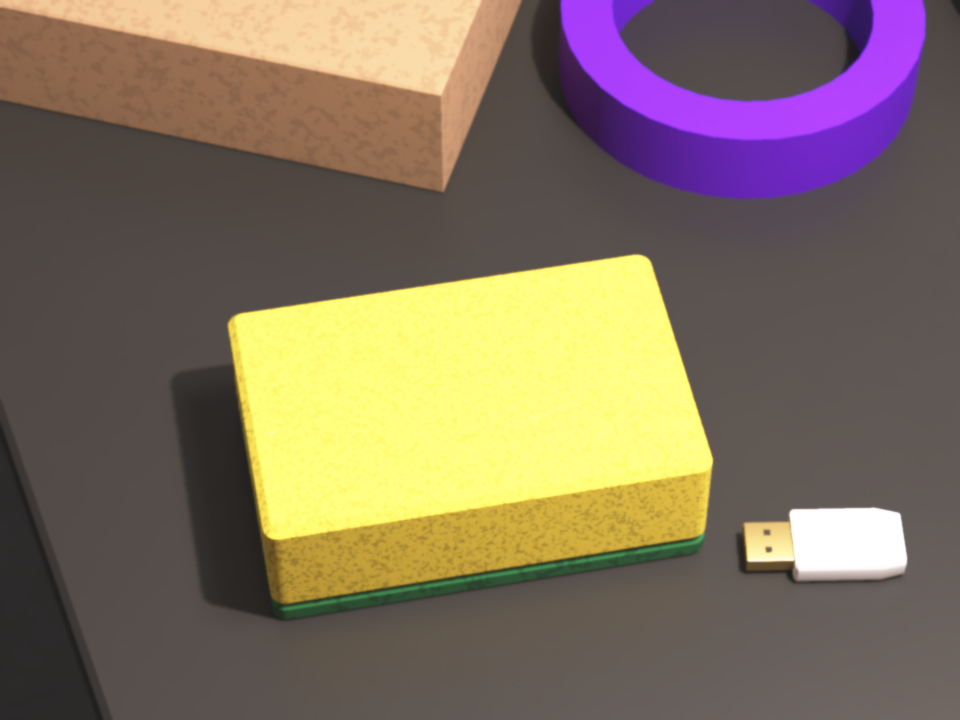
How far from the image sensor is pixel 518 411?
0.630m

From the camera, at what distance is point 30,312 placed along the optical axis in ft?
2.297

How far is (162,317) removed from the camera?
69.9cm

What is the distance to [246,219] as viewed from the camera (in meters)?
0.722

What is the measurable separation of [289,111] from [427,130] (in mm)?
41

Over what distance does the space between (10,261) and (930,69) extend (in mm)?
276

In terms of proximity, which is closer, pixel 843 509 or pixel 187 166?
pixel 843 509

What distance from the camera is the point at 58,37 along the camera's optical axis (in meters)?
0.723

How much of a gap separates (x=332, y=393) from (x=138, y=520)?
65mm

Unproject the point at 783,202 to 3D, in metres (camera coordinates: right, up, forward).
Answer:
(0.086, 0.045, 0.725)

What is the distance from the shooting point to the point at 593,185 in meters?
0.729

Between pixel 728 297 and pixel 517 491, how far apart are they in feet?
0.383

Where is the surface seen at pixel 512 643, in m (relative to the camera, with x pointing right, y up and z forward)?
(0.008, -0.070, 0.631)

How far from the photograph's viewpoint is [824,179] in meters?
0.726

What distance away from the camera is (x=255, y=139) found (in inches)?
28.84

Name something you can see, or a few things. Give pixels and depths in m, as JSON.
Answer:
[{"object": "plug", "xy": [828, 545], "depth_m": 0.640}]

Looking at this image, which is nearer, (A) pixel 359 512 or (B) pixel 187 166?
(A) pixel 359 512
